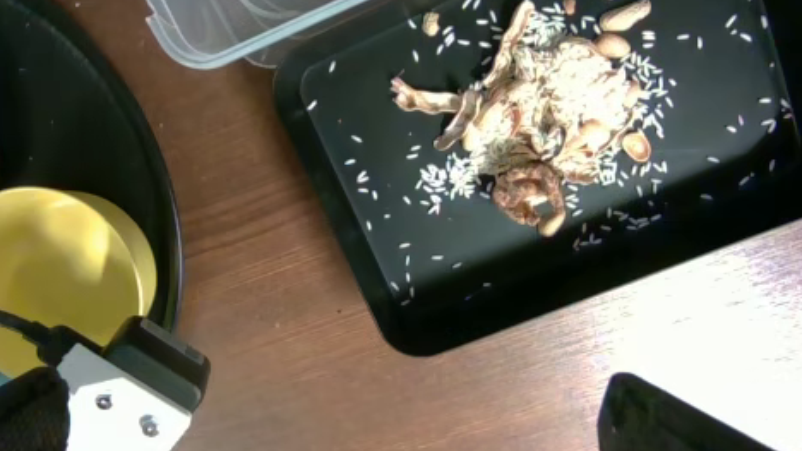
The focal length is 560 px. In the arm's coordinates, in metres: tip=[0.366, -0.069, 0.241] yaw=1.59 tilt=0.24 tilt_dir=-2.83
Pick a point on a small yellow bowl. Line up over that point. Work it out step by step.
Small yellow bowl: pixel (48, 249)
Where the gripper would land: (362, 173)
Gap right in the image ≈ -0.196 m
Gap up in the image ≈ -0.050 m
Image right, in the arm's axes = (cos(yaw), sin(yaw)) = (cos(1.59), sin(1.59)) = (-0.019, 1.000)
Image up, in the arm's axes = (-sin(yaw), cos(yaw)) = (-1.000, -0.019)
Move = gap right · image right + gap up · image up = -0.196 · (-0.019, 1.000) + (-0.050) · (-1.000, -0.019) = (0.054, -0.195) m
Target = tip + move = (0.366, -0.069) + (0.054, -0.195) = (0.420, -0.264) m
Length of the move = √(0.054² + (-0.195)²) = 0.202 m
Lined up to begin with (within 0.02 m)? 0.202 ≥ 0.02, so no
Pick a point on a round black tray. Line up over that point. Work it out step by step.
Round black tray: pixel (71, 127)
Where the gripper would land: (362, 173)
Gap right in the image ≈ -0.180 m
Gap up in the image ≈ 0.025 m
Image right, in the arm's axes = (cos(yaw), sin(yaw)) = (cos(1.59), sin(1.59)) = (-0.019, 1.000)
Image up, in the arm's axes = (-sin(yaw), cos(yaw)) = (-1.000, -0.019)
Move = gap right · image right + gap up · image up = -0.180 · (-0.019, 1.000) + 0.025 · (-1.000, -0.019) = (-0.022, -0.180) m
Target = tip + move = (0.366, -0.069) + (-0.022, -0.180) = (0.344, -0.249) m
Length of the move = √((-0.022)² + (-0.180)²) = 0.181 m
Lined up to begin with (within 0.02 m)? 0.181 ≥ 0.02, so no
